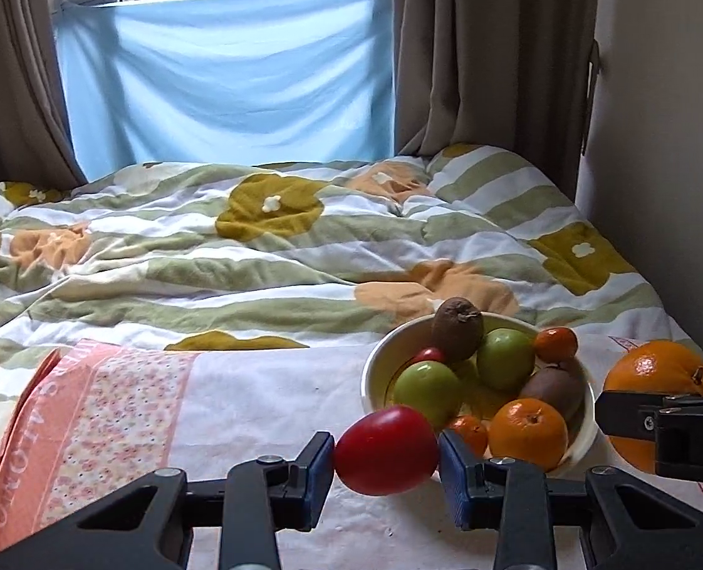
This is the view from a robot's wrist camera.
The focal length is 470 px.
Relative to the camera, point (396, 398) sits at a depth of 0.350 meters.
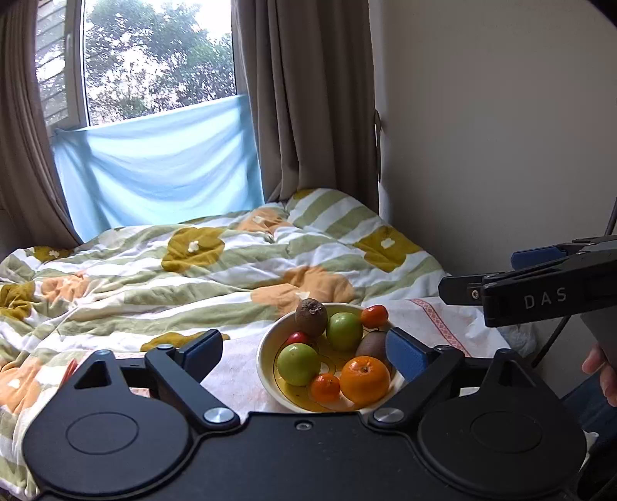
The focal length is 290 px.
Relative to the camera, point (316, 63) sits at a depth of 1.031 meters.
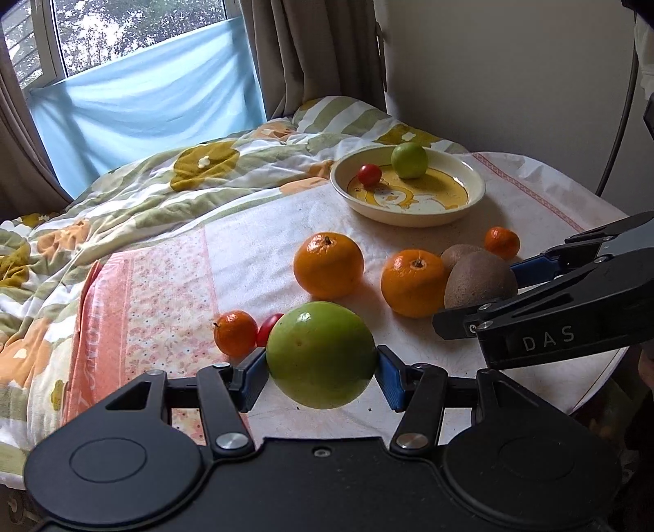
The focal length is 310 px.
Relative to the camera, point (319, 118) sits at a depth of 1.090 meters.
